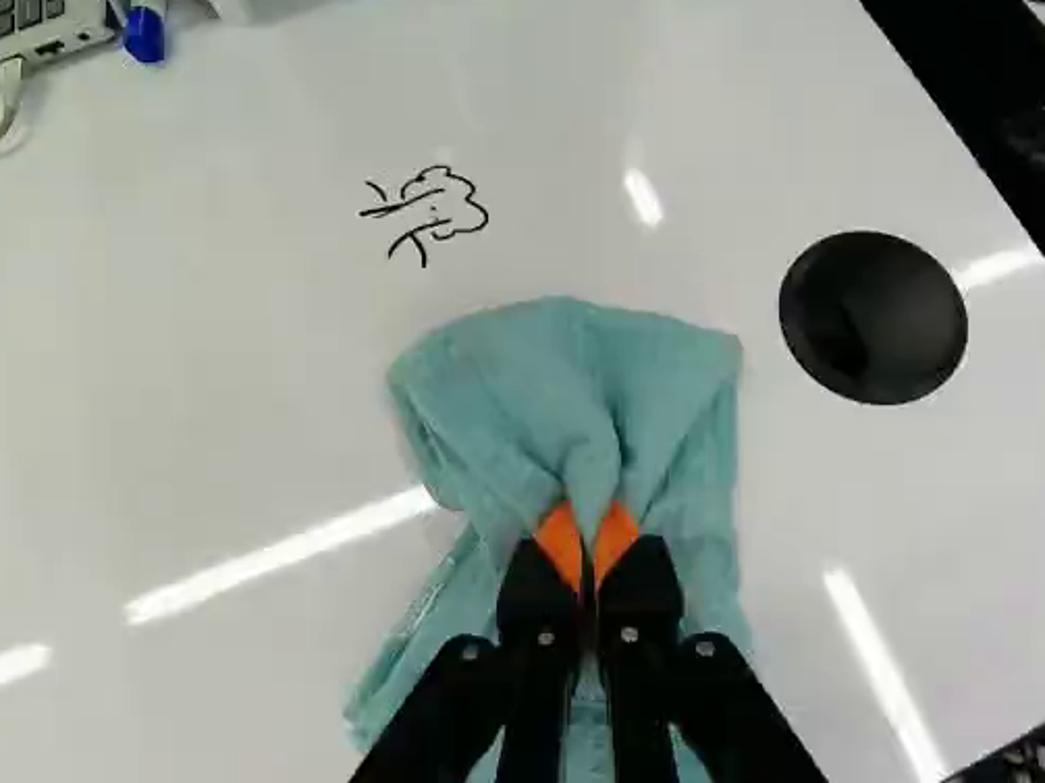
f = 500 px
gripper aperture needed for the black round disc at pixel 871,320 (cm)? 9.1 cm
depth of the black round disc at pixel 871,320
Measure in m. 0.238 m
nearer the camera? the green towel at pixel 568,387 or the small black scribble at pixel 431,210 the green towel
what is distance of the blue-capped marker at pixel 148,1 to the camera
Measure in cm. 27.3 cm
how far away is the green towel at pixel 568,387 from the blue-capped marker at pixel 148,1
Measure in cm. 34.6 cm
